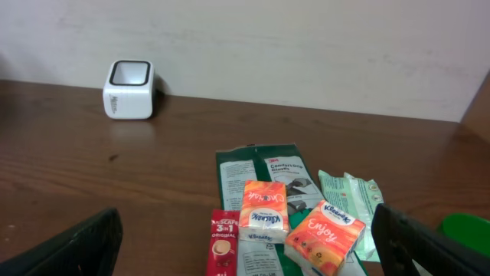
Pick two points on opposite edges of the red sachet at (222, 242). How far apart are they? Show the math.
Actual span ≈ 2.8 cm
Edges: (210, 242), (237, 243)
Span in pixels = √((237 - 210)² + (243 - 242)²) = 27 px
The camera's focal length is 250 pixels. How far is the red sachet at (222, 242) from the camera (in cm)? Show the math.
Distance = focal length × actual span / span in pixels = 250 × 2.8 / 27 = 25.9 cm
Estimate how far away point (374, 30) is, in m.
0.527
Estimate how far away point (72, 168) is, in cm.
35.7
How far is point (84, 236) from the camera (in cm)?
7.4
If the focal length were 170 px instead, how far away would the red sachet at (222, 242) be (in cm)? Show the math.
Distance = focal length × actual span / span in pixels = 170 × 2.8 / 27 = 17.6 cm
